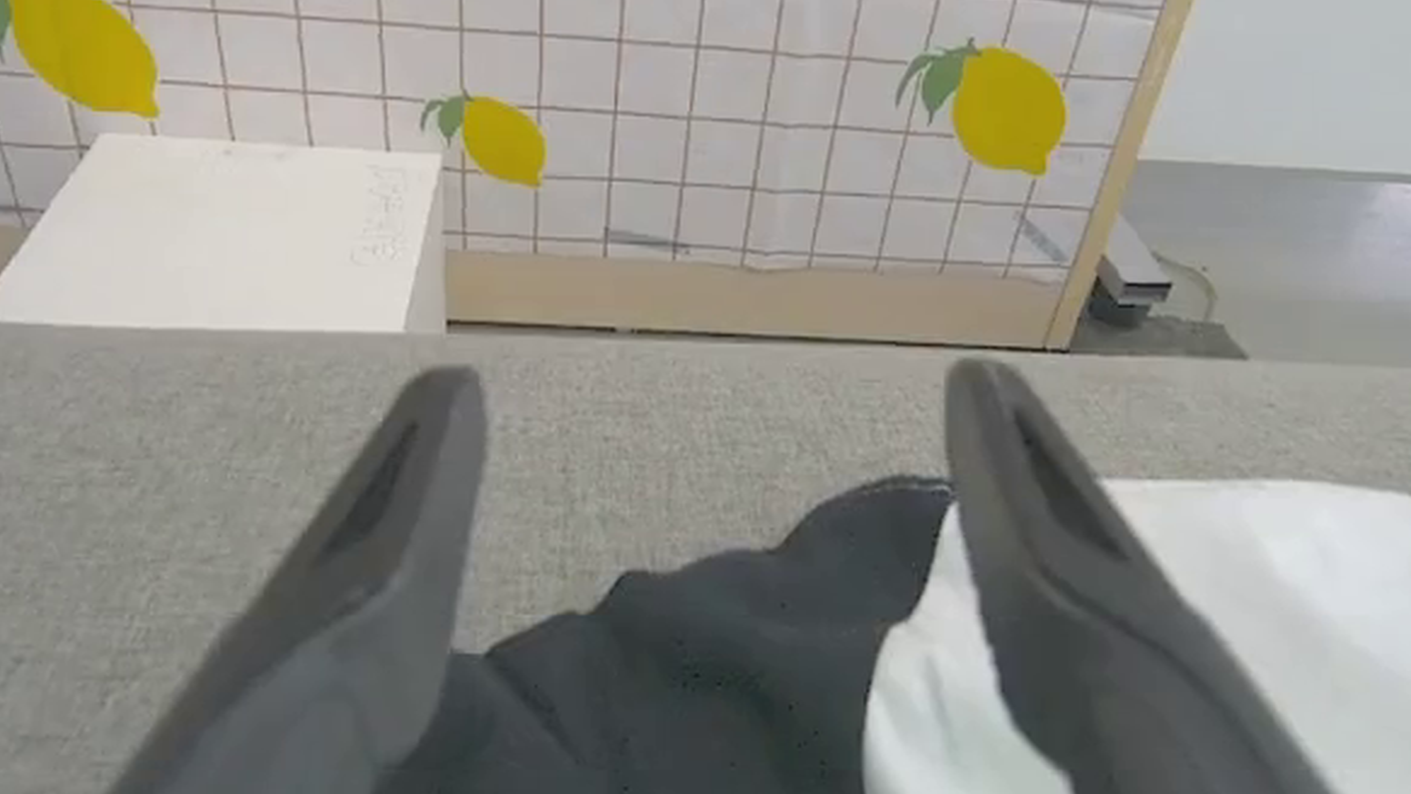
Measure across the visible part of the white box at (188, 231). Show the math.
Actual span ≈ 23.7 cm
Endpoints: (33, 227), (439, 240)
Span in the image = √((439 - 33)² + (240 - 227)²) = 406 px
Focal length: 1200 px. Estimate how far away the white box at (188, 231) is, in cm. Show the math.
Depth = focal length × actual span / span in the image = 1200 × 23.7 / 406 = 70.0 cm
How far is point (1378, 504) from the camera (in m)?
0.23
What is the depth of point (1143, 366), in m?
0.33
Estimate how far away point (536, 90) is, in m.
0.78
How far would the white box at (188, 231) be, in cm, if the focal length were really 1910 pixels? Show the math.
Depth = focal length × actual span / span in the image = 1910 × 23.7 / 406 = 111.5 cm
